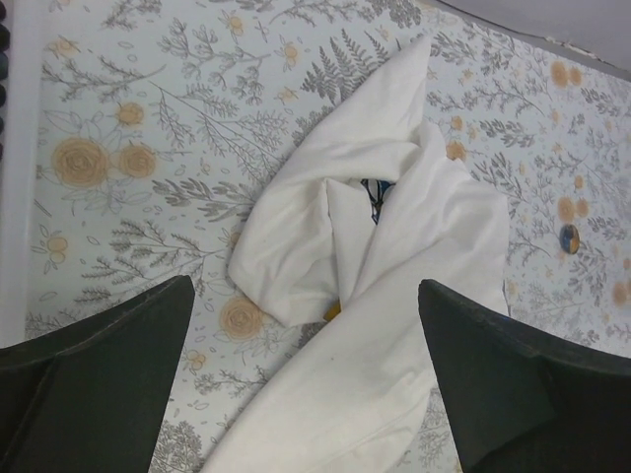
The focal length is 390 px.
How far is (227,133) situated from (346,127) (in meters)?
0.122

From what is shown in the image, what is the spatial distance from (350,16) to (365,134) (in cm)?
13.3

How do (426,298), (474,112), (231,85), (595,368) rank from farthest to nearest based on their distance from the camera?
(474,112) → (231,85) → (426,298) → (595,368)

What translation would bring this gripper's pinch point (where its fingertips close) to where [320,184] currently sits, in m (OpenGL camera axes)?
(0.013, 0.068, -0.202)

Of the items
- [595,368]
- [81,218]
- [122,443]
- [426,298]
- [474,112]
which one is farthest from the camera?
[474,112]

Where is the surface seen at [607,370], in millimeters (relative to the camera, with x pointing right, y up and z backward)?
(50, -22, -64)

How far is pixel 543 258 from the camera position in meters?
0.530

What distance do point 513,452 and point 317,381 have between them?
0.286 metres

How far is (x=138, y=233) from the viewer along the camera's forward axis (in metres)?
0.315

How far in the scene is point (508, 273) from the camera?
0.497 metres

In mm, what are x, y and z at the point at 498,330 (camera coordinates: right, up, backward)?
(46, -22, -92)

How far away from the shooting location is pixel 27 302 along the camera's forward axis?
280mm

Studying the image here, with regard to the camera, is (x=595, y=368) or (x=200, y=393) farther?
(x=200, y=393)

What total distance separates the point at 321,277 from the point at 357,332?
62 millimetres

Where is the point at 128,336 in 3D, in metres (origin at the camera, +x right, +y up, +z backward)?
(-0.046, -0.025, -0.098)

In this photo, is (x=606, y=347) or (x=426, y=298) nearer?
(x=426, y=298)

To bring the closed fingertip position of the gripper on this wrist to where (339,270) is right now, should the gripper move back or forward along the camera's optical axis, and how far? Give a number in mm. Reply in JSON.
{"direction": "forward", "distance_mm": 211}

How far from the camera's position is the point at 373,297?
0.355m

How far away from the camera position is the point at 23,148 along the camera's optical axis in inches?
11.19

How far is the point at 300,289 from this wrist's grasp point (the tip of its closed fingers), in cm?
22.3

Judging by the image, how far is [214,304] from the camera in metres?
0.338

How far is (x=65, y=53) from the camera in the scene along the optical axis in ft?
0.980

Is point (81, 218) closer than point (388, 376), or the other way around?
point (81, 218)

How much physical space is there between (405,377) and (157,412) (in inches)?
12.15

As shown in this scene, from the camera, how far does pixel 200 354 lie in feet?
1.084

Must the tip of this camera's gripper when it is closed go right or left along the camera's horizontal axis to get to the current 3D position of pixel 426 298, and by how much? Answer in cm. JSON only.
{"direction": "right", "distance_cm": 4.5}

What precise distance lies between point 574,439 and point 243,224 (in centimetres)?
30.8
